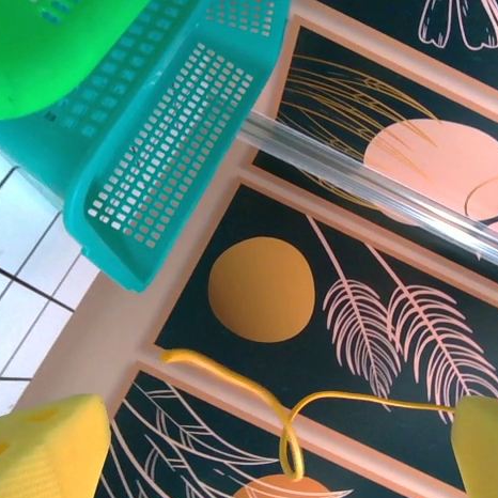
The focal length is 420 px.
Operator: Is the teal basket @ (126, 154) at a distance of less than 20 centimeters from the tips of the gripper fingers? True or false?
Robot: False
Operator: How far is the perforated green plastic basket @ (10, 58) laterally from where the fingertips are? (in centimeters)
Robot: Left: 10.1 centimeters
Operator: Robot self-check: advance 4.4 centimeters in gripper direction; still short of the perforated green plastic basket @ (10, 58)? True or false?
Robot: True
